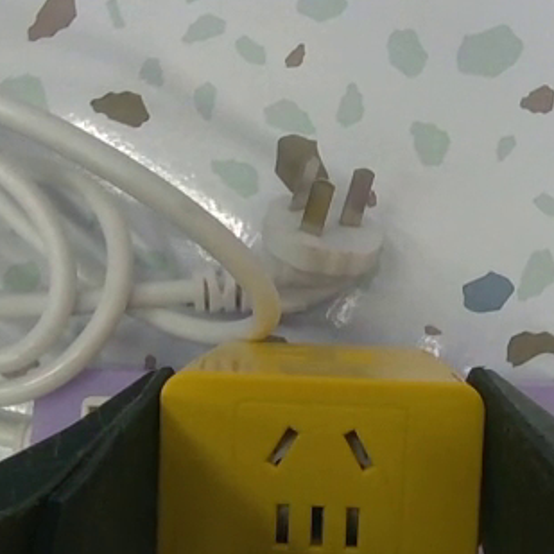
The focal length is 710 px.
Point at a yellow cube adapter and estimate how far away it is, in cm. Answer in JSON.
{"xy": [320, 467], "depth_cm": 11.8}
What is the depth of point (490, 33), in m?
0.22
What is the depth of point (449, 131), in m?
0.22
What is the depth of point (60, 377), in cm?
18.5
